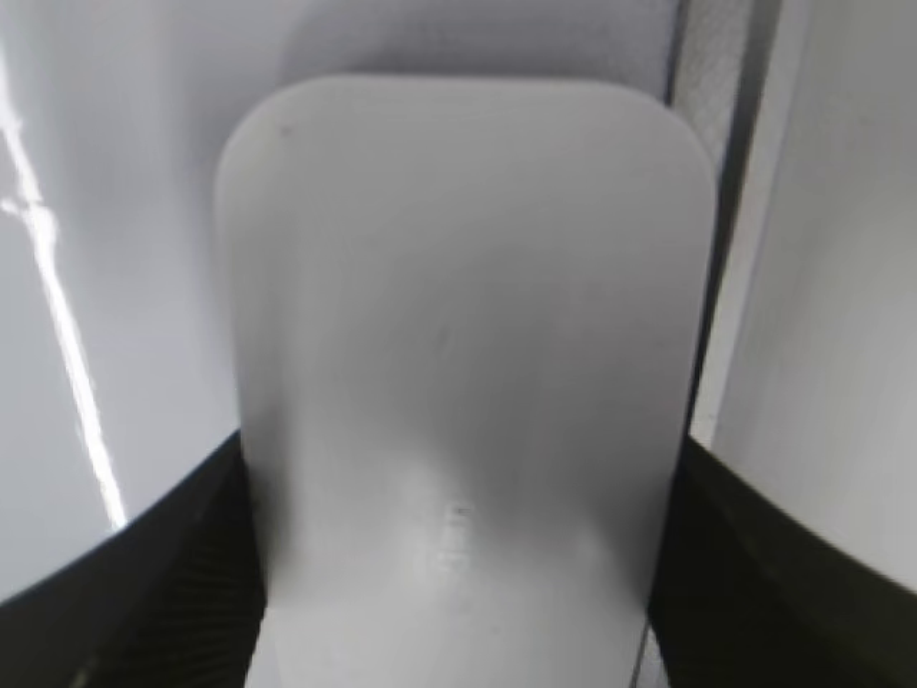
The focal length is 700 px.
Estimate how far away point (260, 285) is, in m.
0.09
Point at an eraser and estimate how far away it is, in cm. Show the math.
Location: (459, 330)
Endpoints: (238, 381), (688, 381)
Apparent size = 688 - 238 = 450 px
Physical size ≈ 6.1 cm
Distance = focal length * physical size / apparent size = 700 * 6.1 / 450 = 9.5 cm
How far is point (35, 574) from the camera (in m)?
0.17
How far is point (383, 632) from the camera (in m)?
0.11
